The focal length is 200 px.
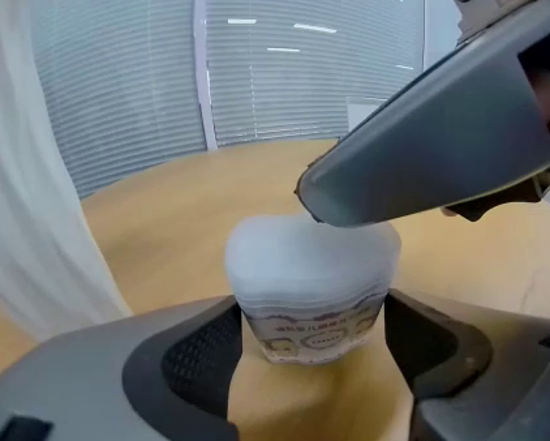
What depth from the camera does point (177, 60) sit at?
1.657ft

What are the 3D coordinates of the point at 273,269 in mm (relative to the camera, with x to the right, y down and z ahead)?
(-1, 16, 66)

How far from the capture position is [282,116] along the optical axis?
69.9 centimetres

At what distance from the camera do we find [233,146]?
0.669 meters

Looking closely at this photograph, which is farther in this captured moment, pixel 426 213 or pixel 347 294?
pixel 426 213

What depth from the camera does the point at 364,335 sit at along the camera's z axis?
3.98 inches

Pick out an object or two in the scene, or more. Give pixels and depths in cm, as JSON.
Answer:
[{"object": "cotton swab container", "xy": [310, 319], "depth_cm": 6.6}, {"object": "white lid", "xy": [308, 251], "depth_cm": 6.8}]

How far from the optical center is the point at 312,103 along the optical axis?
0.698m

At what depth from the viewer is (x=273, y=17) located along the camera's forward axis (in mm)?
491

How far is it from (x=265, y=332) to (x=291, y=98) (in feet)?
2.566

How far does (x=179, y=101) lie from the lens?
0.573 m

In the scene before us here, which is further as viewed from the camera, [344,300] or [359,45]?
[359,45]

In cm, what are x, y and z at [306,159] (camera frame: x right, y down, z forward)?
(7.5, -14.8, 46.0)

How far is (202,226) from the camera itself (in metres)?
0.243

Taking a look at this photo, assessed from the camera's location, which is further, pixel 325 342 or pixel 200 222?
pixel 200 222

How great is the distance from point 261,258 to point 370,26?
3.489ft

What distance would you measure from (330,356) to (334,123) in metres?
0.863

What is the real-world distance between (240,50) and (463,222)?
780 millimetres
